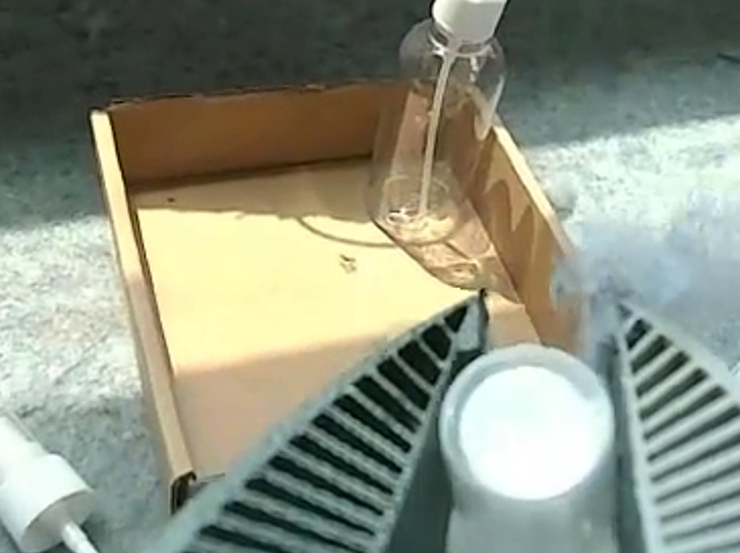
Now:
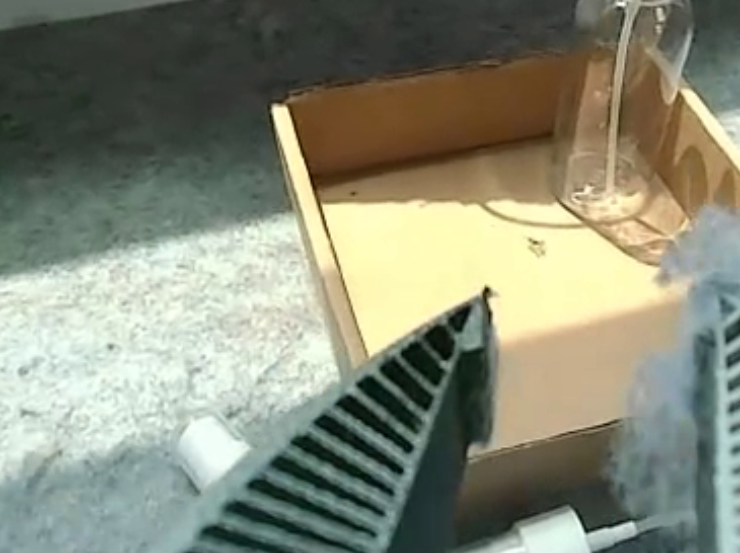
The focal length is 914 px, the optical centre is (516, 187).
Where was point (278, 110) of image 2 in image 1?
[98, 116]
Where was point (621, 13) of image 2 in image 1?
[439, 59]
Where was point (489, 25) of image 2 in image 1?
[324, 42]
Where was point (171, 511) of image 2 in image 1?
out of view
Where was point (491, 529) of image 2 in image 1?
hidden
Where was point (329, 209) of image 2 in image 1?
[145, 215]
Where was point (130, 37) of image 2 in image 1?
out of view
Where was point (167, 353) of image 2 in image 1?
out of view
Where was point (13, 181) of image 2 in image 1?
out of view
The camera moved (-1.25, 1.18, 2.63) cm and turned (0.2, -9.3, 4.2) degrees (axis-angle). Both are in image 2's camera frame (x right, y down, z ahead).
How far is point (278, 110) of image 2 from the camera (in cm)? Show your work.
Same point in image 1: (98, 116)
Lens distortion: small
With the camera's turn undone = (98, 116) rotated by (-0.2, 9.3, -4.2) degrees = (263, 147)
Parallax in y = 147 - 110 = 37 px
Pixels from centre = 147 - 187 = -40 px
Depth = (focal length * move down - pixels from centre * move ahead) / parallax = (914 * 1.18 - (-40) * 2.63) / 37 = (1078.52 - (-105.2)) / 37 = 1183.72 / 37 = 32.0 cm
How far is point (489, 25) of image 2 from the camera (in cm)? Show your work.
Same point in image 1: (324, 42)
Lens distortion: small
With the camera's turn undone = (324, 42) rotated by (-0.2, 9.3, -4.2) degrees = (465, 57)
Parallax in y = 57 - 25 = 32 px
Pixels from centre = 57 - 187 = -130 px
Depth = (focal length * move down - pixels from centre * move ahead) / parallax = (914 * 1.18 - (-130) * 2.63) / 32 = (1078.52 - (-341.9)) / 32 = 1420.42 / 32 = 44.4 cm
